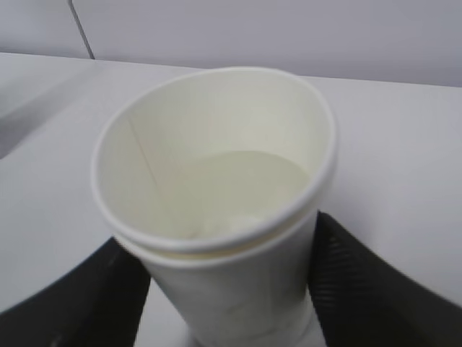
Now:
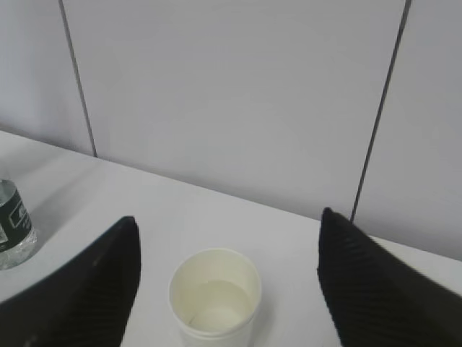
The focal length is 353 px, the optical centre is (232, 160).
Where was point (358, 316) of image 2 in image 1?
on the gripper
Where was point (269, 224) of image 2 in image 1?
[340, 99]
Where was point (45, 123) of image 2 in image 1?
[28, 26]
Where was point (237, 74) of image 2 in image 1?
out of view
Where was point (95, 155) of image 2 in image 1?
[92, 58]
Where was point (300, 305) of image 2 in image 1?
[419, 211]
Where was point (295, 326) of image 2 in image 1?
[416, 248]
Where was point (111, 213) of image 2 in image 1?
[97, 112]
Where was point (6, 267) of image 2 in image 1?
out of view
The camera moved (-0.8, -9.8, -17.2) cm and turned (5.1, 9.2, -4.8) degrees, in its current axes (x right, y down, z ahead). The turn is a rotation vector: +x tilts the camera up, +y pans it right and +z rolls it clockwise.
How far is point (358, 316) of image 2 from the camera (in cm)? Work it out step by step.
Match in image 1: it moves with the camera, so can't triangulate
Estimated depth ≈ 9.2 cm
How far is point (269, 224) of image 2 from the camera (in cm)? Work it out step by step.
Match in image 1: (340, 99)
Lens distortion: small
With the camera's turn undone = (340, 99) rotated by (-5.1, -9.2, 4.8) degrees = (283, 139)
Shift in y = 139 − 224 = -85 px
Pixels from centre = 139 − 160 = -21 px
Depth = (focal length × move down − pixels from centre × move ahead) ÷ shift = (353 × (-9.8) − (-21) × (-17.2)) ÷ (-85) = (-3459.4 − 361.2) ÷ (-85) = -3820.6 ÷ (-85) = 44.9 cm
